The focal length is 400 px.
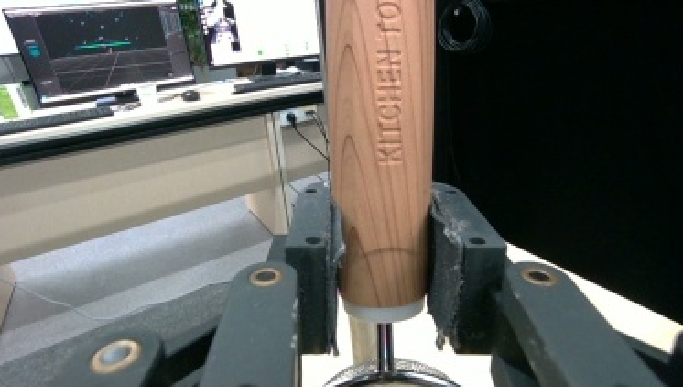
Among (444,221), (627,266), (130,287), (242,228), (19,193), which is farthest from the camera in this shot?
(242,228)

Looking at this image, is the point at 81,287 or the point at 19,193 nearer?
the point at 19,193

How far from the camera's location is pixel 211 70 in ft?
6.702

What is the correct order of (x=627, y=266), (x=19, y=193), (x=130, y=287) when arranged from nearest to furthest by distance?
(x=627, y=266)
(x=19, y=193)
(x=130, y=287)

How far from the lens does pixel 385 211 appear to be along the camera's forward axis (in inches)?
3.64

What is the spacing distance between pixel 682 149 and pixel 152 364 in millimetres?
1174

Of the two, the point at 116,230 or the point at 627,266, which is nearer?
the point at 627,266

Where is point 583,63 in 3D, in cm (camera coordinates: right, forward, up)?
(64.4, 103.6, 34.6)

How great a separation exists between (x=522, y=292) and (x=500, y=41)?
4.436ft

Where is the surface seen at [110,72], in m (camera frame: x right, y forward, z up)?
(-1.008, 1.728, 0.529)

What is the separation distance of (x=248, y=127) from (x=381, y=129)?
1.706 m

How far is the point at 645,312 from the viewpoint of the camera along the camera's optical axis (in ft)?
1.598

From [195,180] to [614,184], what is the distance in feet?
4.874

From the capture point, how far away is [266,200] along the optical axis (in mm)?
2154

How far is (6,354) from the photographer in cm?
150.4

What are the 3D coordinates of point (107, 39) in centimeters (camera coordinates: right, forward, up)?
(-99.7, 167.9, 65.5)

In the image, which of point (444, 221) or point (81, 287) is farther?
point (81, 287)

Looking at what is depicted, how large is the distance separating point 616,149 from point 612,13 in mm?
337

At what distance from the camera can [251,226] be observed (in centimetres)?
230.0

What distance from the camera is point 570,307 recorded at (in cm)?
6.4

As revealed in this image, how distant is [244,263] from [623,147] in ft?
5.274

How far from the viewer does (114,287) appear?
6.063 feet

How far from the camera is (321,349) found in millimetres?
84
